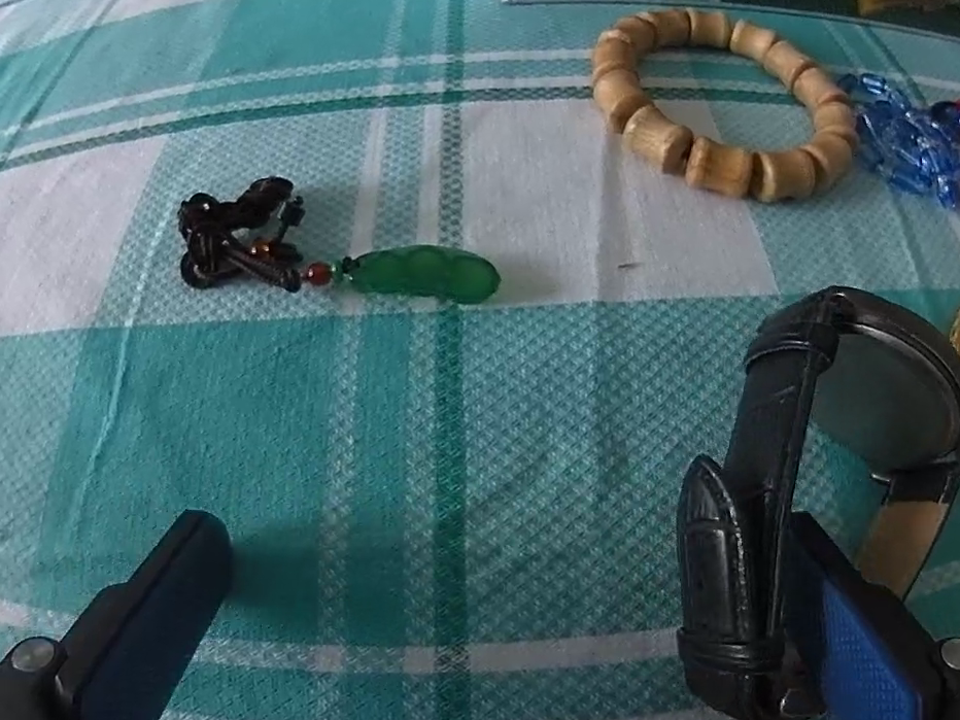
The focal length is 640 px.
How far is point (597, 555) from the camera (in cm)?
11.0
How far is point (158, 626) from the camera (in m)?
0.079
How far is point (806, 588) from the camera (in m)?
0.089
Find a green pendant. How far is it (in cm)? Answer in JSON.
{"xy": [415, 272], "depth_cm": 13.9}
